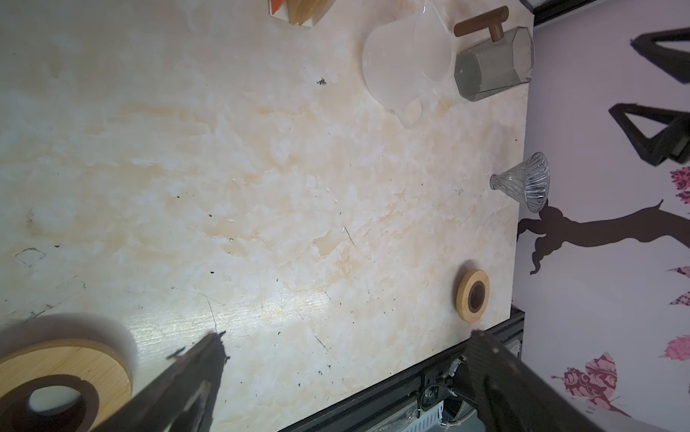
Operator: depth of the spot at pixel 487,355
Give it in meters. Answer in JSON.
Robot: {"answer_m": 0.085}
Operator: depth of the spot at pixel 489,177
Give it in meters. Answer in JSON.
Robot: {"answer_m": 0.556}
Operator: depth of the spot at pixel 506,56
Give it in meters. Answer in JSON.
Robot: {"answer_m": 0.395}
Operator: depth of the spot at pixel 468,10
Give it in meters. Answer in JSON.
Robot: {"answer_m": 0.464}
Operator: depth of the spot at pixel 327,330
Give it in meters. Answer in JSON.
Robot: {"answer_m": 0.360}
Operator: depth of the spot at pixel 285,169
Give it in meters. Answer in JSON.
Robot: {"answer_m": 0.301}
